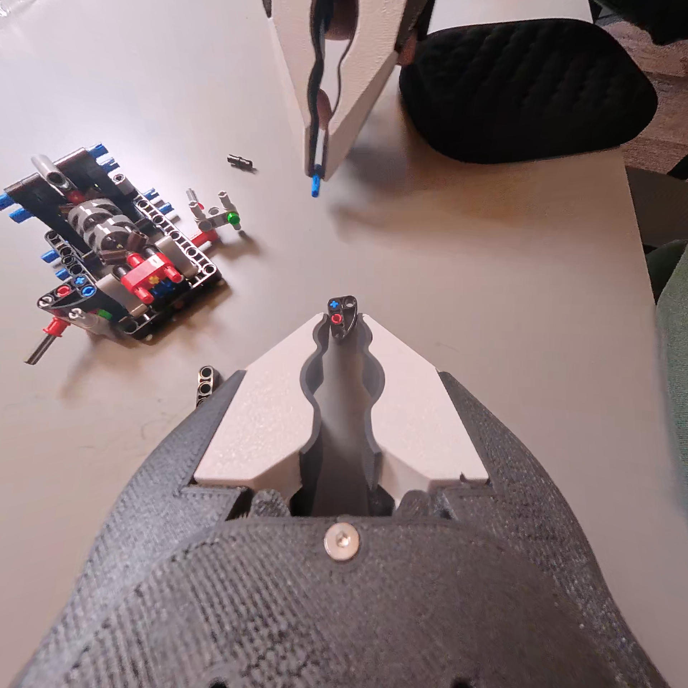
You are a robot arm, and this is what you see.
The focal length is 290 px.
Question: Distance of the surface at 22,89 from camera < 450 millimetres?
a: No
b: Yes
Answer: b

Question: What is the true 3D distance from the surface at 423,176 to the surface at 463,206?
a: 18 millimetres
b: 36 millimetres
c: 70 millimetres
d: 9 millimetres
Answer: b

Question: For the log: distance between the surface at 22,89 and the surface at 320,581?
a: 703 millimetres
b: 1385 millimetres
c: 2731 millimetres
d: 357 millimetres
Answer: d

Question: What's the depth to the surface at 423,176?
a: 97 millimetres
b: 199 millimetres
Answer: b

